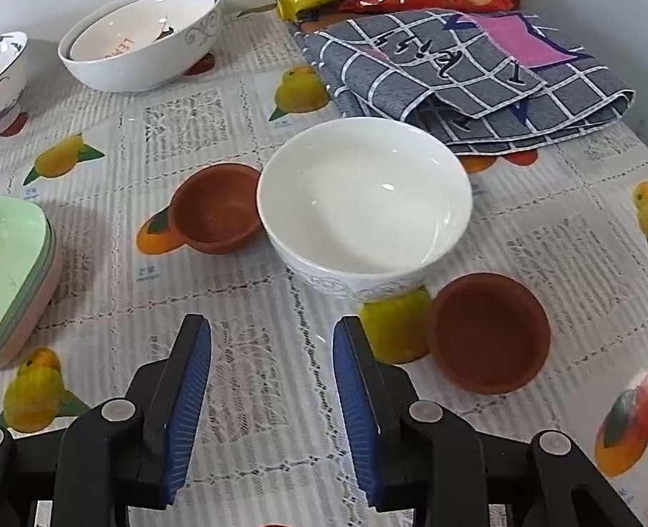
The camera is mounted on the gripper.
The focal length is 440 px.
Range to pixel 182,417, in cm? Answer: Roughly 8.1 centimetres.
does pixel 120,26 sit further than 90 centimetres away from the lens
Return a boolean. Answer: false
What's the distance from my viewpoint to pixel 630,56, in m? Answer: Depth: 0.406 metres.
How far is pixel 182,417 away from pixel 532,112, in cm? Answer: Around 35.8 centimetres, point to point.
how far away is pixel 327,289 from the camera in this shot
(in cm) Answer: 23.3 centimetres or so.
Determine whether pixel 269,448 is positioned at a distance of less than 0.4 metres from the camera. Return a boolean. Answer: true
